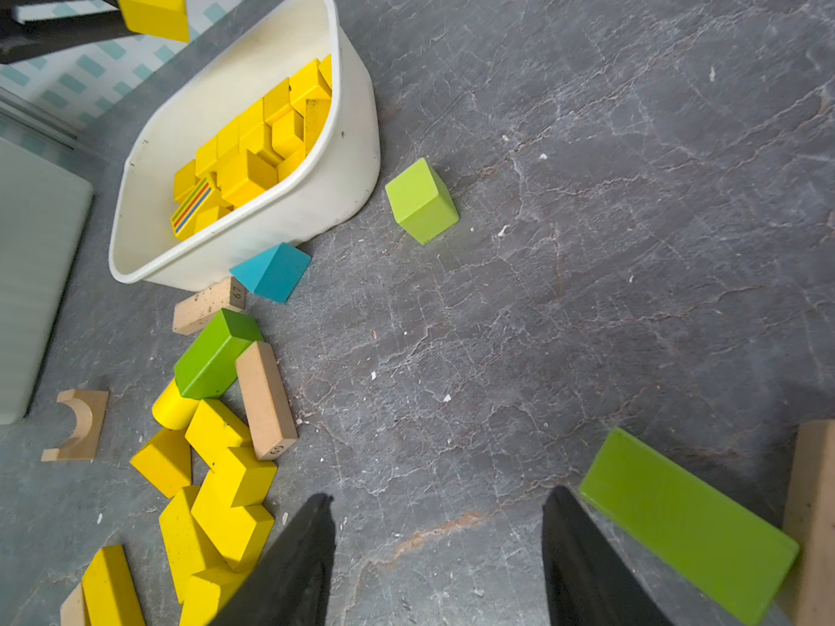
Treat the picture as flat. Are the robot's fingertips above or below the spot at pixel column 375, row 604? above
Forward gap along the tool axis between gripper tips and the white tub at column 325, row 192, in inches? 7.5 inches
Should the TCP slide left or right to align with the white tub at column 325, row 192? left
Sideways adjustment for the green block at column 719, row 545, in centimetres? right by 9.2 centimetres
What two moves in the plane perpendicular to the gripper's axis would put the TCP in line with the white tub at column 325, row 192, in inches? left by 2.8 inches / up by 1.5 inches
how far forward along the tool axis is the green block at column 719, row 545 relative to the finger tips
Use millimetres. 17 millimetres
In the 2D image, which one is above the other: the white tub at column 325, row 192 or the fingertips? the white tub at column 325, row 192
